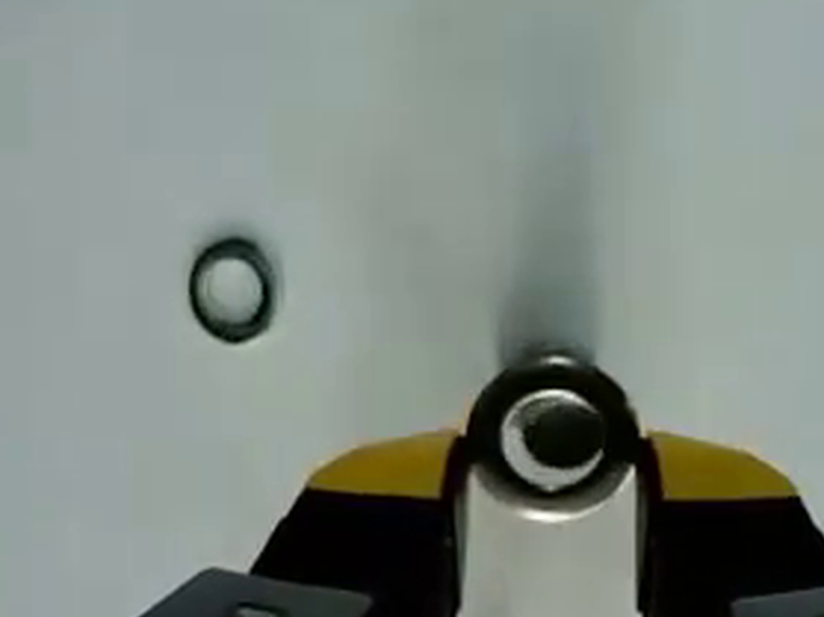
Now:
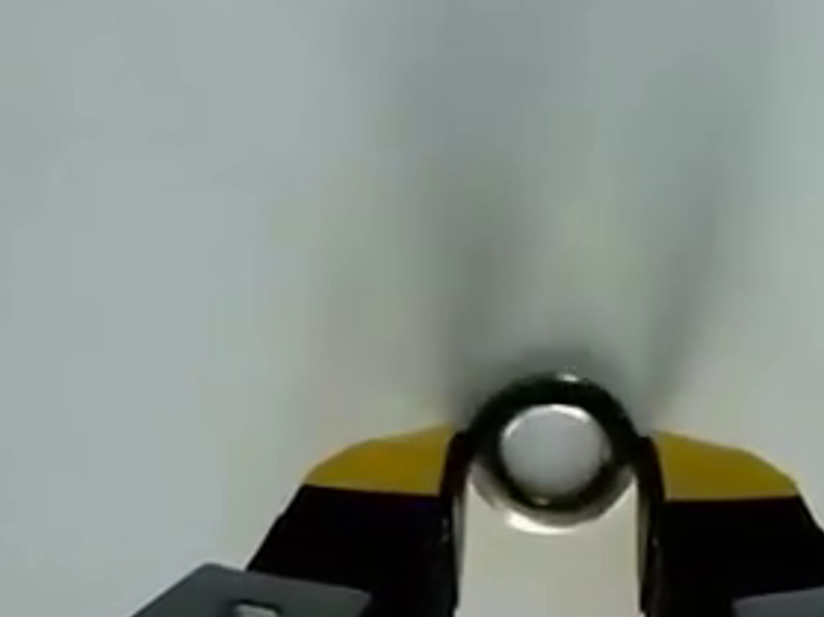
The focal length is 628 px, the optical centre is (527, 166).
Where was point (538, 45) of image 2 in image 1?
[237, 59]
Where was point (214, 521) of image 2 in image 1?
[90, 387]
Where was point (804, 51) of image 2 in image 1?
[402, 26]
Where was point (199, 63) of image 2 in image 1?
[67, 105]
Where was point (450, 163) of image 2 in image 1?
[193, 137]
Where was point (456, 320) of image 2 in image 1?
[202, 228]
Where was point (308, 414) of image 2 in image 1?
[133, 300]
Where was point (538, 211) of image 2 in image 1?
[240, 156]
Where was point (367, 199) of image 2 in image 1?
[154, 165]
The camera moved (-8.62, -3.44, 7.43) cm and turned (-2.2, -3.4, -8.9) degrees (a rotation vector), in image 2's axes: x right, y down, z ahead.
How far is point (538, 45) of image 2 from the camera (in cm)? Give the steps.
In image 1: (237, 59)
Lens distortion: too large to triangulate
Estimated depth: about 13.4 cm
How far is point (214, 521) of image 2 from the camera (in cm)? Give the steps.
In image 1: (90, 387)
Lens distortion: too large to triangulate
Estimated depth: about 11.7 cm
